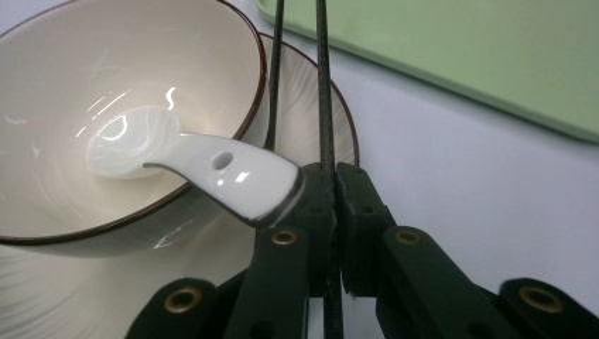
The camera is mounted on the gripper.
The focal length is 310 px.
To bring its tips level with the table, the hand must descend 46 mm.
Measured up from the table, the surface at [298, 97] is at 17 mm.
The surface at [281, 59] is 26 mm above the table.
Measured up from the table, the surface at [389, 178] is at 0 mm.
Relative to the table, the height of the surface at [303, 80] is 24 mm.
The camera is 148 mm above the table.
